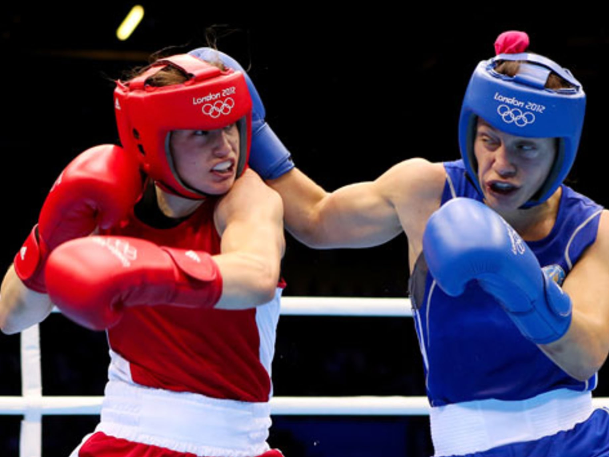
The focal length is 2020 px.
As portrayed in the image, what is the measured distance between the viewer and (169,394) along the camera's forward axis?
3.83 m

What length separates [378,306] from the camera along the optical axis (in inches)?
217

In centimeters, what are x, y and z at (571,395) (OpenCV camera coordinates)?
(54, 34, 407)

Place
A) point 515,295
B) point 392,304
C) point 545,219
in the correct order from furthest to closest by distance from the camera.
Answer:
point 392,304 → point 545,219 → point 515,295

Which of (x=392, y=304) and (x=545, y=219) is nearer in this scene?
(x=545, y=219)

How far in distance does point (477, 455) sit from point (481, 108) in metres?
0.70

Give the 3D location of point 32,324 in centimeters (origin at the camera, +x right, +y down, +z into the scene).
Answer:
(-58, 20, 431)

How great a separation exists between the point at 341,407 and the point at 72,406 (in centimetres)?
73

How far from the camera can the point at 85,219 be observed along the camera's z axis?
3754mm

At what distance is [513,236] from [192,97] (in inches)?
25.8

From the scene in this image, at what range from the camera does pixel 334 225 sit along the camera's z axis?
4.54 m

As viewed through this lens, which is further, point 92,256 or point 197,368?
point 197,368

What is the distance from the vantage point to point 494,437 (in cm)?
395

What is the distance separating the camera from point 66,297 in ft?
9.61

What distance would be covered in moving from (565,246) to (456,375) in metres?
0.38

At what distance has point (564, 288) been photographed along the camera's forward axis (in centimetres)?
411

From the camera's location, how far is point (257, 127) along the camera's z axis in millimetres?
4479

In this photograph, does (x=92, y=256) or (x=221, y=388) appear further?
(x=221, y=388)

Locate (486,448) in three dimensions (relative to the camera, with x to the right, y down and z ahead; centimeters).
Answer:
(35, 43, 394)

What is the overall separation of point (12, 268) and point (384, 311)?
5.29 feet

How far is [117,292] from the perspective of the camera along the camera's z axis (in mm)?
2948

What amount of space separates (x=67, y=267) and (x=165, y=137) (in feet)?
2.82

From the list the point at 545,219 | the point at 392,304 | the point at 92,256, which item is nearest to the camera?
the point at 92,256
